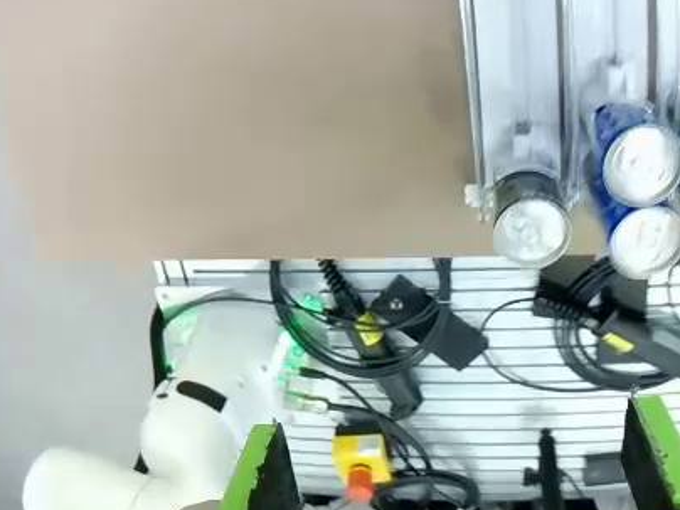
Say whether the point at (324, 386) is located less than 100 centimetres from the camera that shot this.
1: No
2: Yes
2
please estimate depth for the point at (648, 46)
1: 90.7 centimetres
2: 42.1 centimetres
2
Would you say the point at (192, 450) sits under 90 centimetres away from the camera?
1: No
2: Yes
2
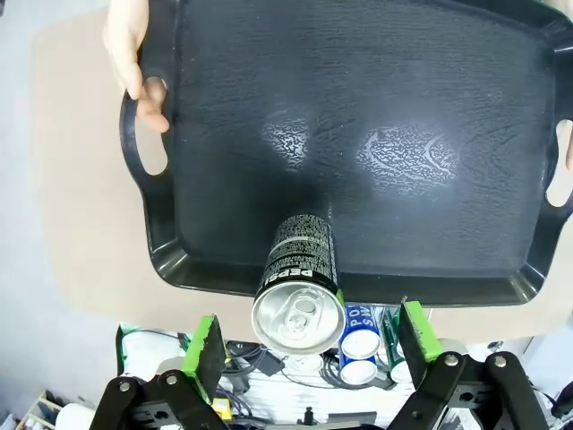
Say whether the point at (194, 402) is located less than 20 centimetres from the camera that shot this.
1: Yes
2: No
1
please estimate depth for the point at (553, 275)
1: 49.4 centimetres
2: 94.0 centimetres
1
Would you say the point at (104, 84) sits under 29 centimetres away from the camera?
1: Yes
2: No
2
